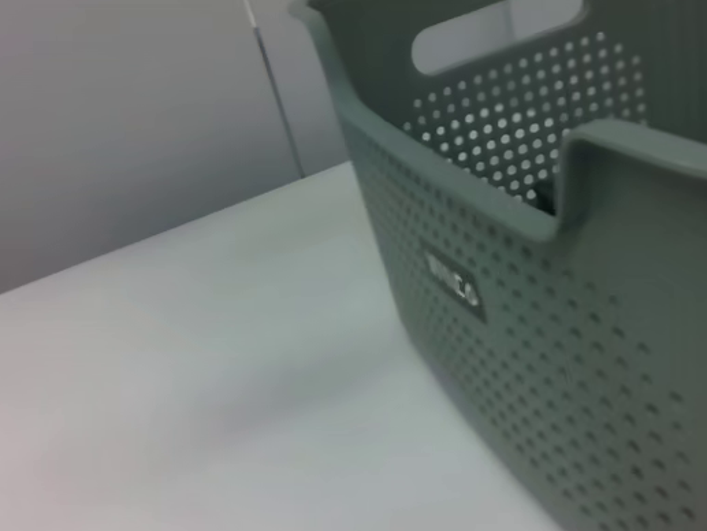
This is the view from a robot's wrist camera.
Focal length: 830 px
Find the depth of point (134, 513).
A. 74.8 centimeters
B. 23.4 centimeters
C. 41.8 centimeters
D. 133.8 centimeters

C. 41.8 centimeters

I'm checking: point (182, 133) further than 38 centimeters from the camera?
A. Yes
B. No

A. Yes

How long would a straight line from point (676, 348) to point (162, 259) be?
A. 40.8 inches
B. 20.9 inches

B. 20.9 inches

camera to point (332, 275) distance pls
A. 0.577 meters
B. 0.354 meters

A. 0.577 meters

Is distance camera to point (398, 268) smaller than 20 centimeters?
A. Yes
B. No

B. No

